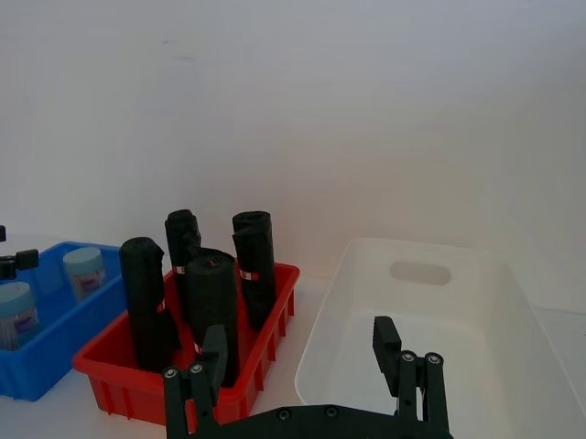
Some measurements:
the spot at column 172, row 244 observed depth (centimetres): 45.7
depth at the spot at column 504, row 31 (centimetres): 42.4
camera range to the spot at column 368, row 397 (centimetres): 38.6
